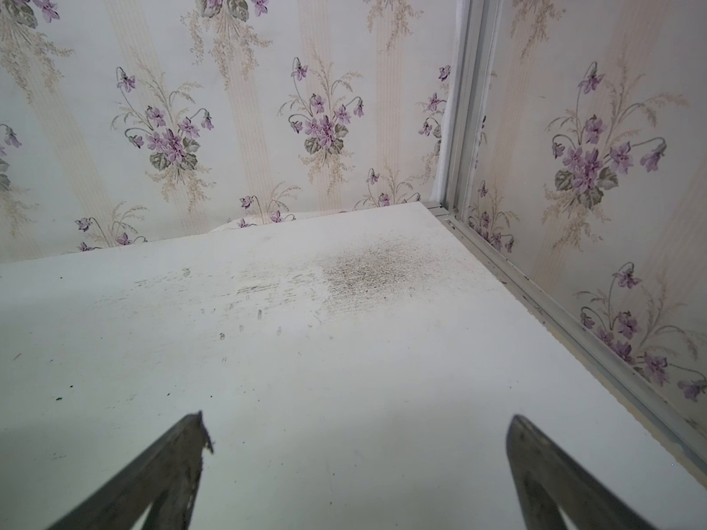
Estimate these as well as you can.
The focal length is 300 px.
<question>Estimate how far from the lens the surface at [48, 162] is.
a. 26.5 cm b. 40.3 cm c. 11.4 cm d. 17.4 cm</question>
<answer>b</answer>
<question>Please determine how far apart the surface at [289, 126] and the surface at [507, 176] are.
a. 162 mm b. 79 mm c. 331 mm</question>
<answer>c</answer>
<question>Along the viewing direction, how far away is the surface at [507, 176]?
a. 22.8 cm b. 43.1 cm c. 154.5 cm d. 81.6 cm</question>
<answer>b</answer>
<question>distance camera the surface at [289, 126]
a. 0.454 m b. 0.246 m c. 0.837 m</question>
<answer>a</answer>
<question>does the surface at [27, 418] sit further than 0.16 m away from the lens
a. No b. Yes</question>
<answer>b</answer>
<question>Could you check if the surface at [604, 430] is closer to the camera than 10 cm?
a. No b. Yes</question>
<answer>a</answer>
